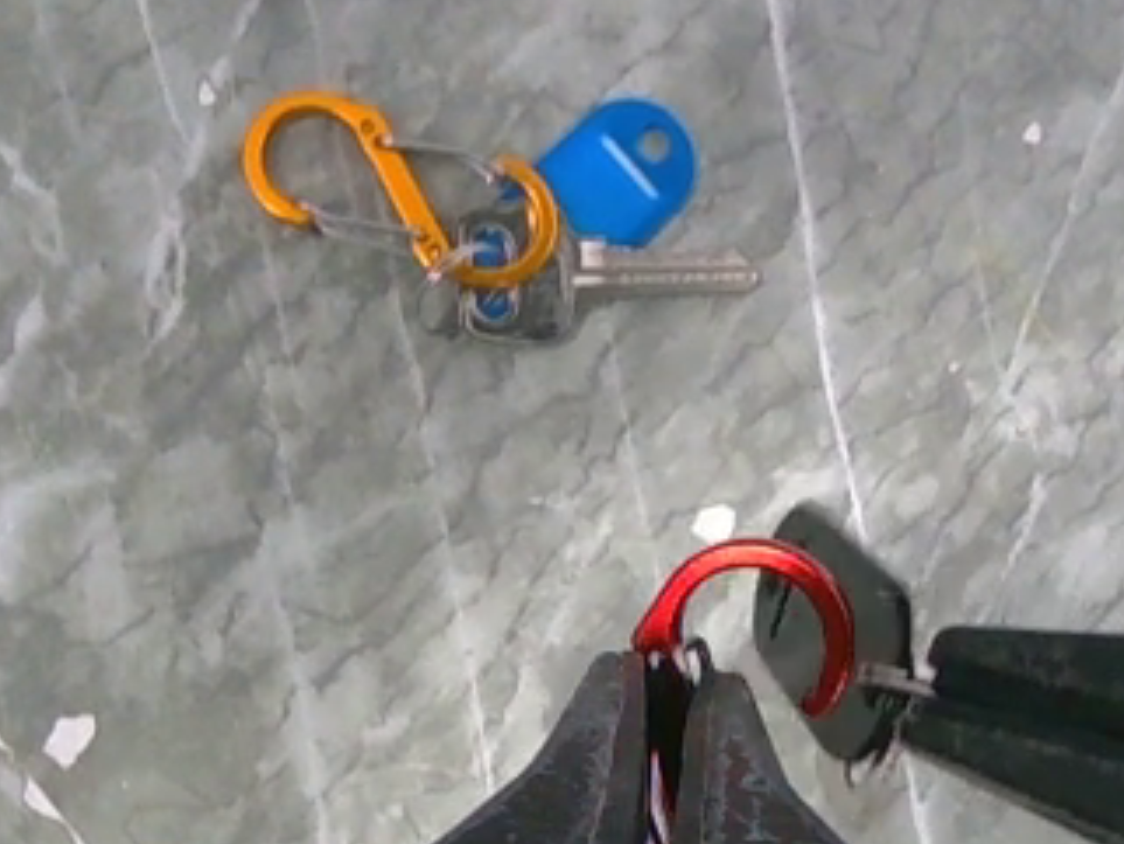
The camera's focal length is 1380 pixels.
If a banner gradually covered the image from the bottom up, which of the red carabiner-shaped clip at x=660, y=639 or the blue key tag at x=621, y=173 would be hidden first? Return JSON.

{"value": "the red carabiner-shaped clip"}

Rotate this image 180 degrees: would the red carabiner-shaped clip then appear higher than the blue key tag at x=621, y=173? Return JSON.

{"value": "yes"}

